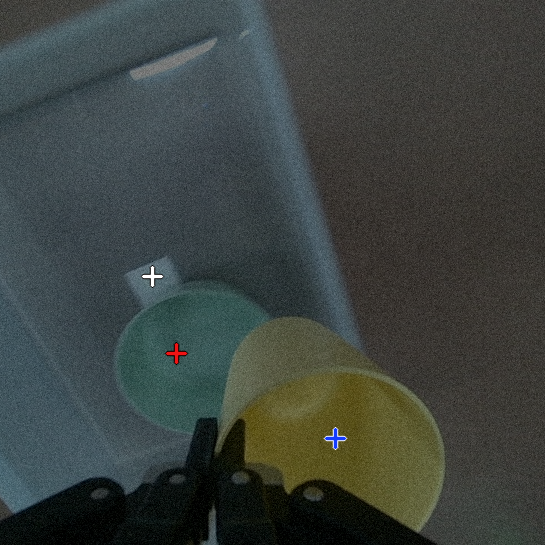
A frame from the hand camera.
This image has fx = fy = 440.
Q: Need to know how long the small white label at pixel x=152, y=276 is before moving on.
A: Looks like 0.039 meters.
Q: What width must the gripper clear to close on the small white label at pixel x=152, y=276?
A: 0.026 meters
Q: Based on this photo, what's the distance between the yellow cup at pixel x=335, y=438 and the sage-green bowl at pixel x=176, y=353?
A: Looks like 0.173 meters.
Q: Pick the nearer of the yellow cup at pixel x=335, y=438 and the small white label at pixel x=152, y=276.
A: Going with the yellow cup.
